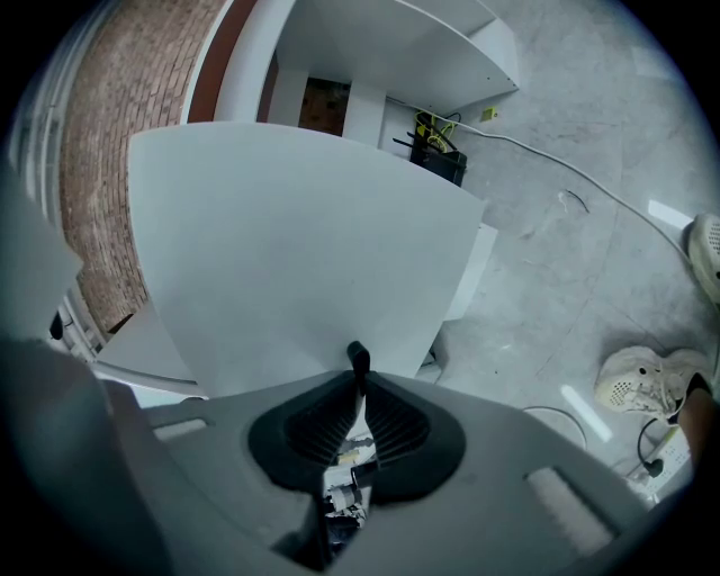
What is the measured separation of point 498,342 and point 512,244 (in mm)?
304

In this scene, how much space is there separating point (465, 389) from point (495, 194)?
2.308ft

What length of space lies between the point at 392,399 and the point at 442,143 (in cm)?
90.2

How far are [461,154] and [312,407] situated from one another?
2.644 ft

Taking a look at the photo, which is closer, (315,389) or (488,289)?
(315,389)

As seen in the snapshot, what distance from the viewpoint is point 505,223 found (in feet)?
1.340

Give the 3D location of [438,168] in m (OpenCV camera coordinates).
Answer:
(0.339, -0.516, 0.595)

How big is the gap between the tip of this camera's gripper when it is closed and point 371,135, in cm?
82.2

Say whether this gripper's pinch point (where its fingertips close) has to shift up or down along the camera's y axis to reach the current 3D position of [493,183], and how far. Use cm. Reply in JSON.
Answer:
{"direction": "up", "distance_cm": 40.3}

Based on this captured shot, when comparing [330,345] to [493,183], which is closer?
[330,345]

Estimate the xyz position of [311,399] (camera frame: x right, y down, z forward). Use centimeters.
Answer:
(-2.1, 5.0, 6.9)

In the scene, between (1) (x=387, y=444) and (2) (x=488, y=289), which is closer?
(1) (x=387, y=444)

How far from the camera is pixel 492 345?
0.459 meters

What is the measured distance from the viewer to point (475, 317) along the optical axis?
530mm

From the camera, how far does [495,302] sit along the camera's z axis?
457 millimetres

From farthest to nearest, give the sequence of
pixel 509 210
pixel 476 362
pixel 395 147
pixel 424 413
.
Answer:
pixel 395 147 → pixel 476 362 → pixel 509 210 → pixel 424 413

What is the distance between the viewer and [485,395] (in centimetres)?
45.3

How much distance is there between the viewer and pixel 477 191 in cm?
48.6

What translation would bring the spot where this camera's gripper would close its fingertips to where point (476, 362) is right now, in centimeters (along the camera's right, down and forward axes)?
(42.6, 20.6, 40.2)

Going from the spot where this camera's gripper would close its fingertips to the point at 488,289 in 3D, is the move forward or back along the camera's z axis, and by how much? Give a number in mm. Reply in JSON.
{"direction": "forward", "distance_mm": 374}

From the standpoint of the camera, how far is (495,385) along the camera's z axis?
426mm

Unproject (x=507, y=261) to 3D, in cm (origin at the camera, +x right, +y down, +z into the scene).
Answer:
(45.2, -8.6, 41.5)

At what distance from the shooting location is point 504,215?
16.08 inches

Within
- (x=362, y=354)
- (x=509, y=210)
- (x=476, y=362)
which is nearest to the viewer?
(x=362, y=354)

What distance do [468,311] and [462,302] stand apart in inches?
2.06

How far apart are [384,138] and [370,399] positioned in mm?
920

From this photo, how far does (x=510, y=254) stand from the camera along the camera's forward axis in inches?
16.00
